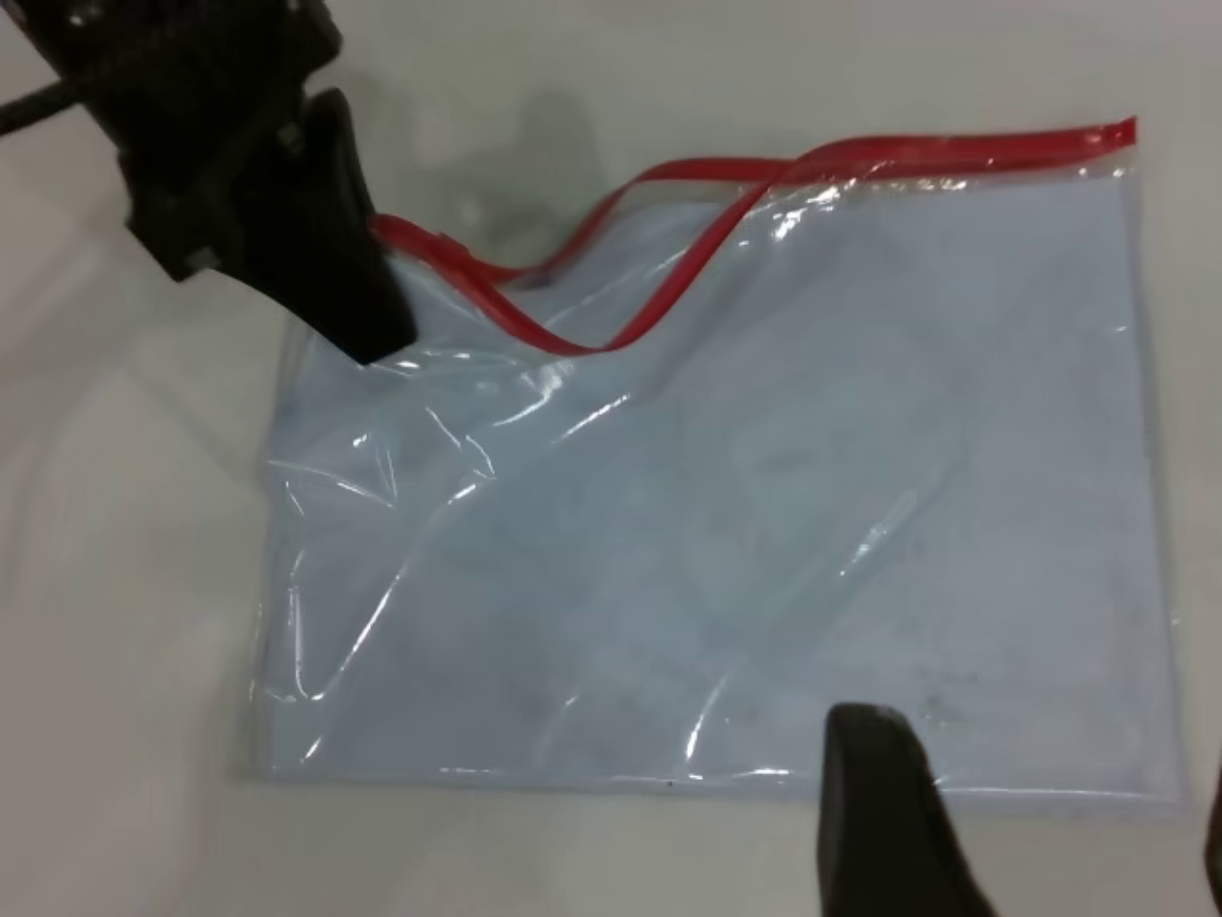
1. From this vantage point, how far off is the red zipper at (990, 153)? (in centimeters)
42.3
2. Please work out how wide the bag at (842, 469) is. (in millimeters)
307
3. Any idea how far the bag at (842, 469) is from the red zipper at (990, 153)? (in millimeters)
130
